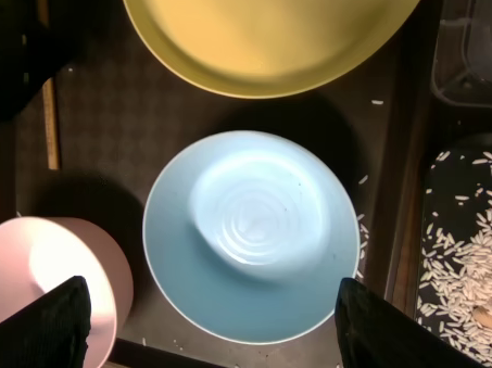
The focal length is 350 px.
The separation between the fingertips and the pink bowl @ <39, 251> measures 240 mm.
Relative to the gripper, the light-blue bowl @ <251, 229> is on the right.
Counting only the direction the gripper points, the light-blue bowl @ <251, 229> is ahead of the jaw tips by 131 mm.
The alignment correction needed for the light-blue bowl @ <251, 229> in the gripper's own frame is 28 mm to the right and 58 mm down.
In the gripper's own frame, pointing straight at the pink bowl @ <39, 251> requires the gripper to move down.
